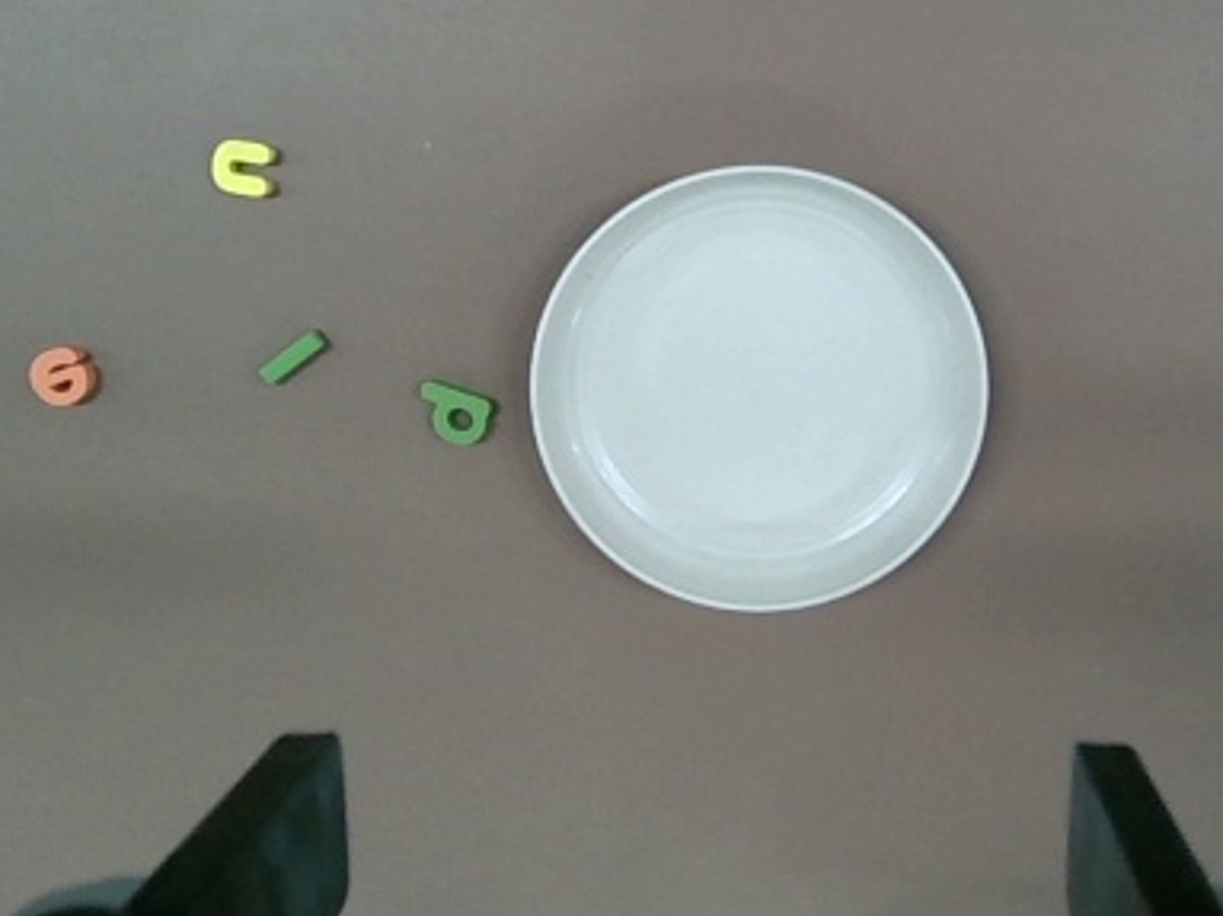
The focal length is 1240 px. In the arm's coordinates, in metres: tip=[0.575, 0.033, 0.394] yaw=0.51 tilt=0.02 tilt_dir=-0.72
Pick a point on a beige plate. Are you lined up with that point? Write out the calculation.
Beige plate: pixel (758, 390)
Spot straight below the gripper: (761, 336)
Error right in the picture ≈ -0.002 m
Error up in the picture ≈ -0.025 m
Picture right, in the arm's axes = (cos(yaw), sin(yaw)) = (cos(0.51), sin(0.51)) = (0.873, 0.488)
Picture up, in the arm's axes = (-sin(yaw), cos(yaw)) = (-0.488, 0.873)
Move = error right × picture right + error up × picture up = -0.002 × (0.873, 0.488) + (-0.025) × (-0.488, 0.873) = (0.010, -0.023) m
Goal = tip + move = (0.575, 0.033) + (0.010, -0.023) = (0.585, 0.010) m
Length of the move = √(0.010² + (-0.023)²) = 0.025 m
Lined up (within 0.02 m)? 0.025 ≥ 0.02, so no
